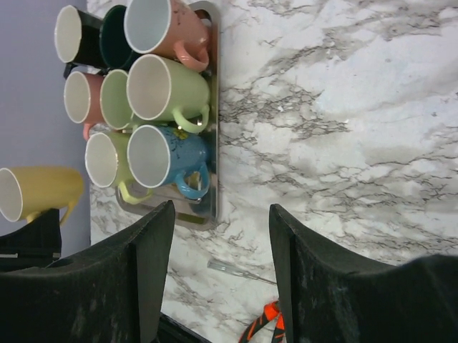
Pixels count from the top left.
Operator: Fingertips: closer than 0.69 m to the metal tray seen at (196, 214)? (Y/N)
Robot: Y
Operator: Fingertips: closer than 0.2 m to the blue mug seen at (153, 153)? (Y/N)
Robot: N
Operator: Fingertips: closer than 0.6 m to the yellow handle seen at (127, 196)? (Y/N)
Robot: Y
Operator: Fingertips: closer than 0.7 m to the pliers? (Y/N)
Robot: Y
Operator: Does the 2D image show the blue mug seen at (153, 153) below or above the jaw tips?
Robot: above
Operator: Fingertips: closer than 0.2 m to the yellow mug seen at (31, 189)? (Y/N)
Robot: N
